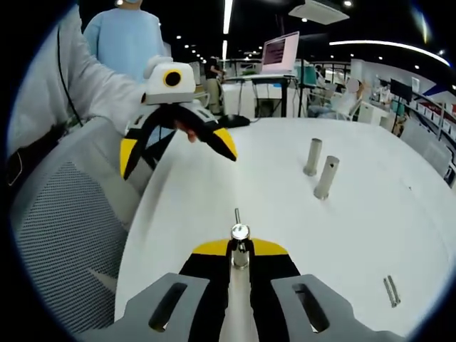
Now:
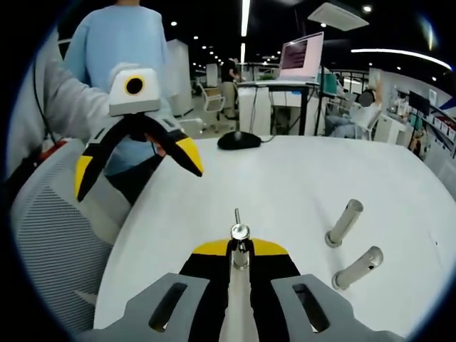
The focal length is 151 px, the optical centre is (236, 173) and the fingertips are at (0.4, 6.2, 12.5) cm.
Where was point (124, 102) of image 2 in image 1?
[161, 93]
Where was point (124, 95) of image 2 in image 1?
[162, 86]
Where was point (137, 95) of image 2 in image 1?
[174, 87]
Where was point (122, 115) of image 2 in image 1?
[158, 104]
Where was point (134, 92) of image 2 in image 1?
[172, 85]
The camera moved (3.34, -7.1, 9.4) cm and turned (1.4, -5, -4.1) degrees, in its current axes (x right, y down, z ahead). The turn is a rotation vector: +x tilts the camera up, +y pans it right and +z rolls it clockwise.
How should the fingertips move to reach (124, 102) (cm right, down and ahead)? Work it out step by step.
Same point in image 1: (161, 93)
Lens distortion: too large to triangulate
Depth by eye ≈ 14.0 cm
Right of the camera ≈ -14.6 cm
Down from the camera ≈ -9.2 cm
Offset = (right, down, depth) - fingertips = (-14.6, -9.2, 14.0) - (0.4, 6.2, 12.5) = (-15.0, -15.4, 1.5) cm
If I closed now, would that point be between the fingertips? no
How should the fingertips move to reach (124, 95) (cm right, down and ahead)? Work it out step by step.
Same point in image 1: (162, 86)
Lens distortion: too large to triangulate
Depth by eye ≈ 13.3 cm
Right of the camera ≈ -14.3 cm
Down from the camera ≈ -10.0 cm
Offset = (right, down, depth) - fingertips = (-14.3, -10.0, 13.3) - (0.4, 6.2, 12.5) = (-14.7, -16.2, 0.8) cm
If I closed now, would that point be between the fingertips? no
